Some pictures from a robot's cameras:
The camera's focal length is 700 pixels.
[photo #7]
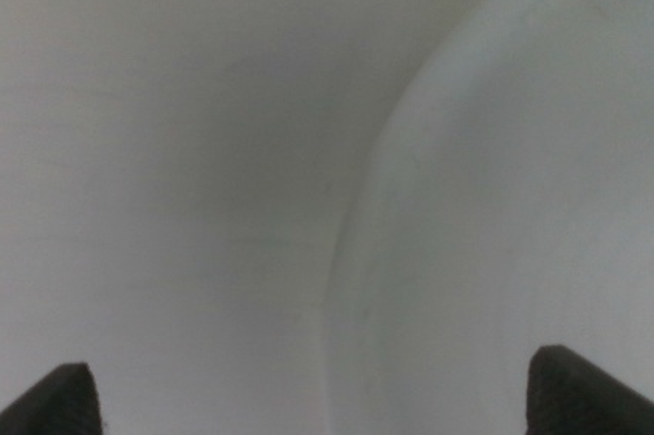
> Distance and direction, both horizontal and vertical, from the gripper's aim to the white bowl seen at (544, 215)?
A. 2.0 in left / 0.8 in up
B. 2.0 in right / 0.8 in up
B
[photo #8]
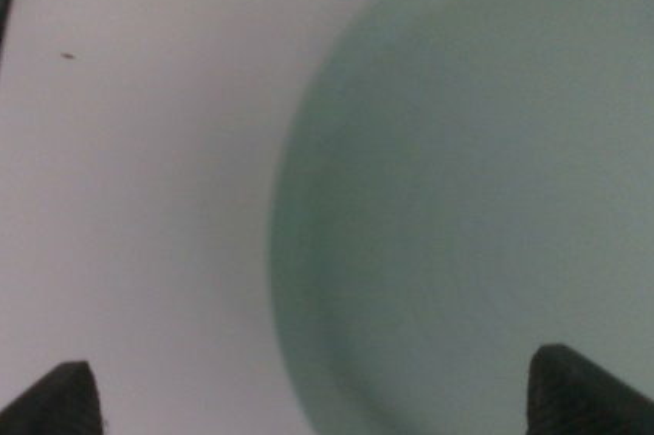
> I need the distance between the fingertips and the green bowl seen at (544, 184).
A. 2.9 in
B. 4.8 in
B
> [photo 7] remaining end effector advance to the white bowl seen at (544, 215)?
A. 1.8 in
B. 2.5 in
A
